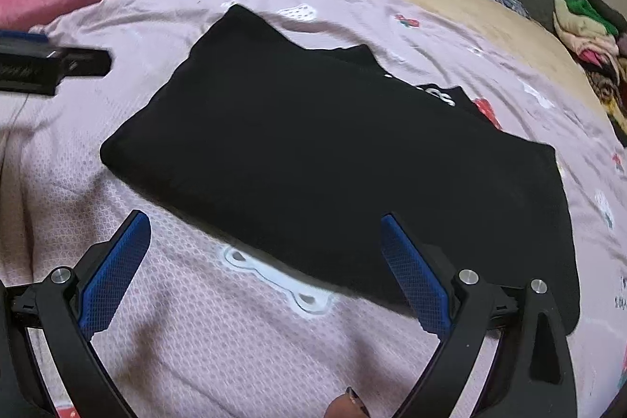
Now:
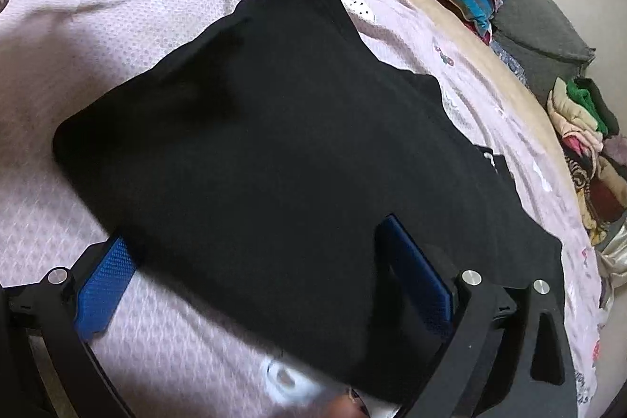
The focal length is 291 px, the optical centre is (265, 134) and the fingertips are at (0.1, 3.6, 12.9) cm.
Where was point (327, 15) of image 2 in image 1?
[257, 34]
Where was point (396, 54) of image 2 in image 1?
[338, 38]
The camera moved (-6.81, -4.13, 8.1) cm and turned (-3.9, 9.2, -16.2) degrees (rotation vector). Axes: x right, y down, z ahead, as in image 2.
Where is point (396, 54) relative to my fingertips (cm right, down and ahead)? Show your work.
In image 1: (338, 38)
Lens distortion: too large to triangulate
Estimated depth: about 27.7 cm
Right of the camera: about 13.9 cm
Down from the camera: about -8.5 cm
Offset = (right, down, depth) - fingertips = (13.9, -8.5, 27.7) - (0.1, 3.6, 12.9) = (13.8, -12.1, 14.8) cm
Would the fingertips close on that exact spot? no
